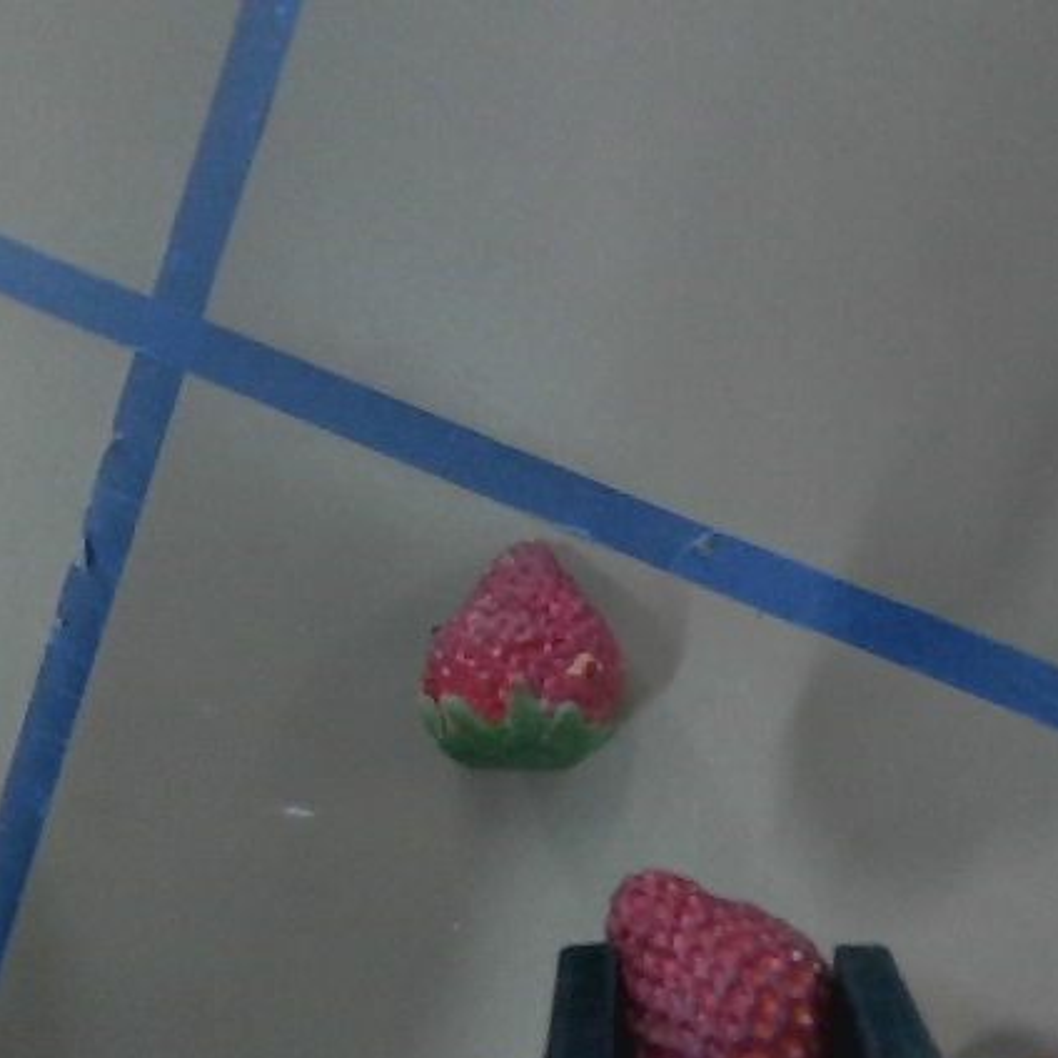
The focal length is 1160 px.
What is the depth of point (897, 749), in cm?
19.4
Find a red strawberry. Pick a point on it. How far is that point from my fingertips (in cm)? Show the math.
Where the fingertips would meet: pixel (725, 1020), depth ≈ 16.0 cm
Red strawberry: pixel (709, 1009), depth ≈ 13.7 cm
Ahead = object depth − fingertip depth = 13.7 − 16.0 = -2.3 cm
Right of the fingertips ≈ -0.4 cm
Down from the fingertips ≈ -1.0 cm
Distance = √(ahead² + right² + down²) = √((-2.3)² + (-0.4)² + (-1.0)²) = 2.5 cm
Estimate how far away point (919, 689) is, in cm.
19.2
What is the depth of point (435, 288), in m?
0.193
